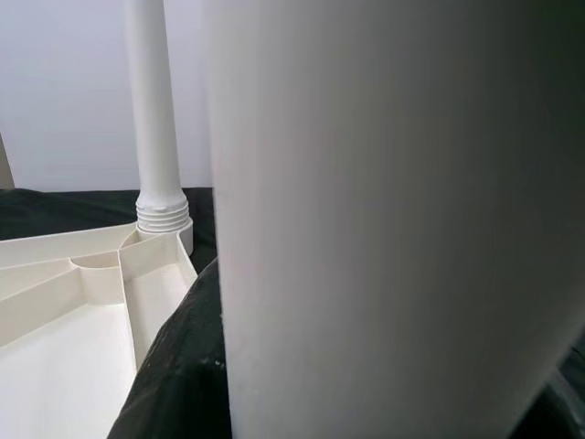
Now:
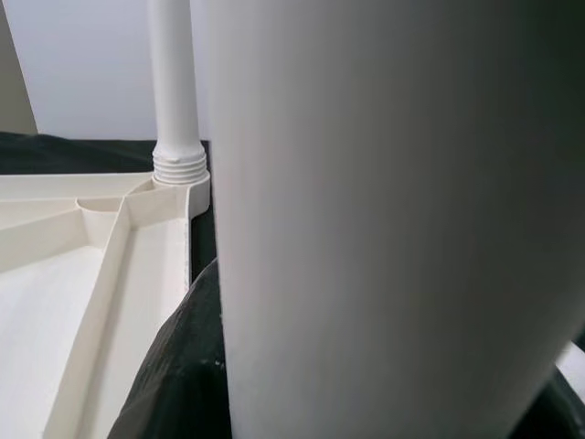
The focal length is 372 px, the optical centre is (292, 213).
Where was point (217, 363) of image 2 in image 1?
on the gripper
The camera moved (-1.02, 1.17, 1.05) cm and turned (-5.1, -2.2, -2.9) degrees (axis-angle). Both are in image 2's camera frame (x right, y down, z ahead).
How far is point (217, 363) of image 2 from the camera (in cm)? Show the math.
In image 1: it moves with the camera, so can't triangulate
Estimated depth ≈ 6.2 cm
